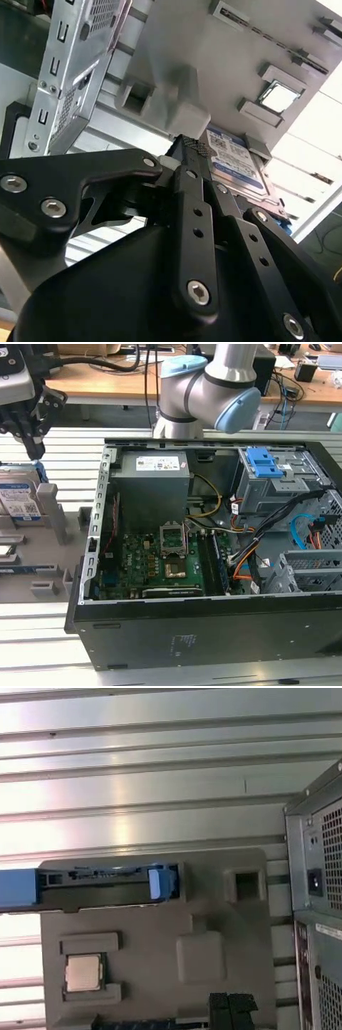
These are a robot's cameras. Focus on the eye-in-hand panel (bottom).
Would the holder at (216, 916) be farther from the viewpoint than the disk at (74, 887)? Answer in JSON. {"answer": true}
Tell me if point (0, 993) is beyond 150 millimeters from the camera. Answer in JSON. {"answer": true}
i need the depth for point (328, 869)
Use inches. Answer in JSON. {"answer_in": 11.8}
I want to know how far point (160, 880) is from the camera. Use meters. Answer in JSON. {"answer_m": 0.215}
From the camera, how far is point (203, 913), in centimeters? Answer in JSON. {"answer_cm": 36.9}
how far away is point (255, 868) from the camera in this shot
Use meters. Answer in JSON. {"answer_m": 0.331}
